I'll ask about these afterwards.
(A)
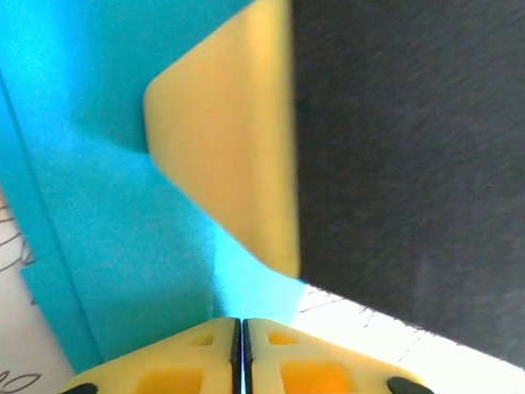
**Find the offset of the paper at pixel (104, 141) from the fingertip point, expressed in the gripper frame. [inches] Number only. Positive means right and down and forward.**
(-1.0, -1.8, +0.1)

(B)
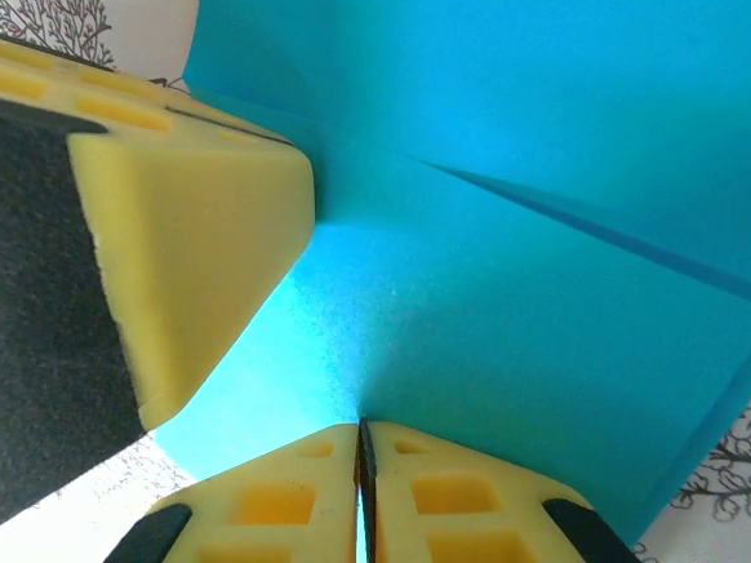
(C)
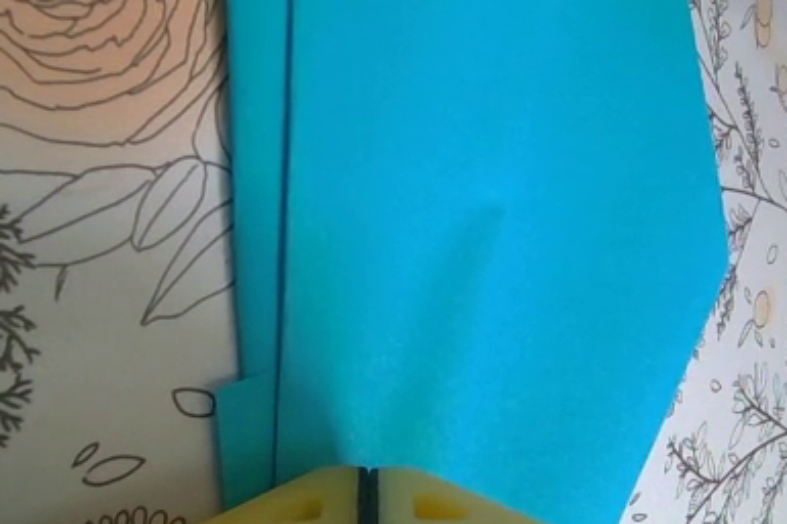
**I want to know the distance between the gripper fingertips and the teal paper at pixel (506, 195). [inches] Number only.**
1.8

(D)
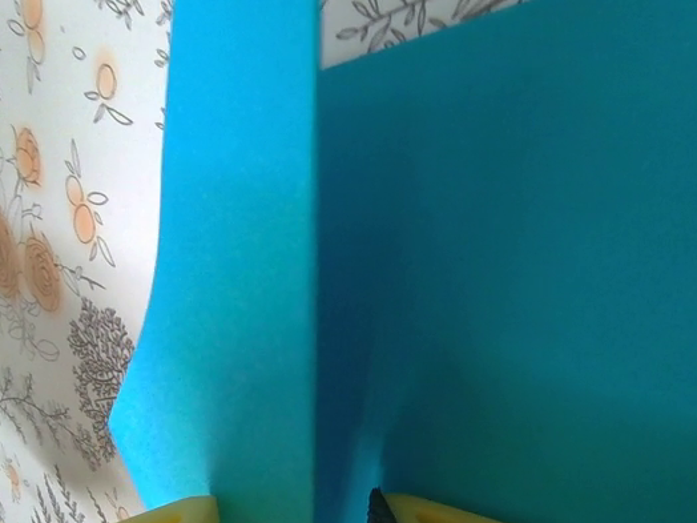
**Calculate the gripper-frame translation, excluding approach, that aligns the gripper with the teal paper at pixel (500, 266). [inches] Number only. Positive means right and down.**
(+1.1, -1.9)

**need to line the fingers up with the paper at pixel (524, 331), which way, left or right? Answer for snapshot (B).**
right

